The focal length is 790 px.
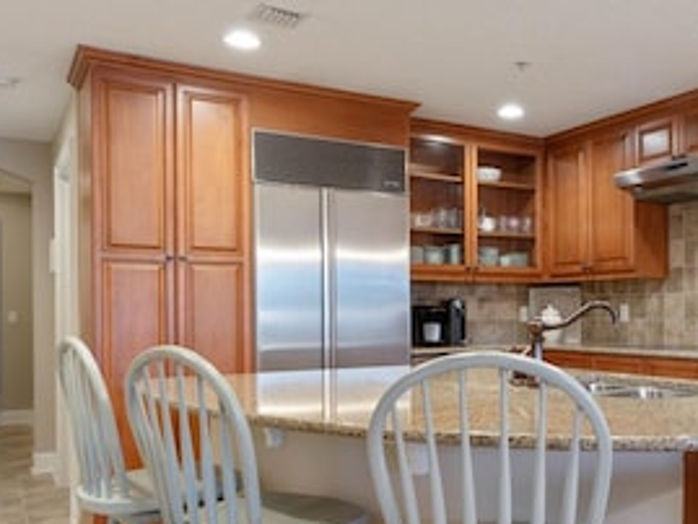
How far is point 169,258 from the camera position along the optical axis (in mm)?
4152

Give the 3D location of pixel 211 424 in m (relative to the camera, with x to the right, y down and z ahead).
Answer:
(-0.31, 0.39, 1.95)

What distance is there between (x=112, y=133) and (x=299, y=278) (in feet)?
3.67

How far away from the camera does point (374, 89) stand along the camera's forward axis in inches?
177

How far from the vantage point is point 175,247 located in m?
4.16

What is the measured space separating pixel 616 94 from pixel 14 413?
22.4 feet

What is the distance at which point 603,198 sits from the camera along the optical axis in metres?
4.93

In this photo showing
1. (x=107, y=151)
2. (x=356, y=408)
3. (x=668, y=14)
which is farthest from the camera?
(x=107, y=151)

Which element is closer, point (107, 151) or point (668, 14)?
point (668, 14)

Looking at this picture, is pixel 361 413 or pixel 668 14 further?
pixel 668 14

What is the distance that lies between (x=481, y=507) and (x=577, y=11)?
2.29m

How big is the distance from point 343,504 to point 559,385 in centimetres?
90

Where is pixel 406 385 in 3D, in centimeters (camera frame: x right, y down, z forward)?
(10, 21, 132)

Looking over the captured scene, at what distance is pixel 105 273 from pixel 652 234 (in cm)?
310

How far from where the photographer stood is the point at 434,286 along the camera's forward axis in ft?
18.2

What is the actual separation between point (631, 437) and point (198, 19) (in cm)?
283

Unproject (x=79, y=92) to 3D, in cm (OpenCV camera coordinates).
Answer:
(-131, -84, 443)

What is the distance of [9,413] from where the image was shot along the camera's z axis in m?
8.59

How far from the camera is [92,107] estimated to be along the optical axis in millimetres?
4089

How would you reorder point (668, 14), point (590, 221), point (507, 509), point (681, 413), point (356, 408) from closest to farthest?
point (507, 509) → point (681, 413) → point (356, 408) → point (668, 14) → point (590, 221)

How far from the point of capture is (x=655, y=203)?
473 centimetres

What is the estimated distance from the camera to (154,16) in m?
3.57
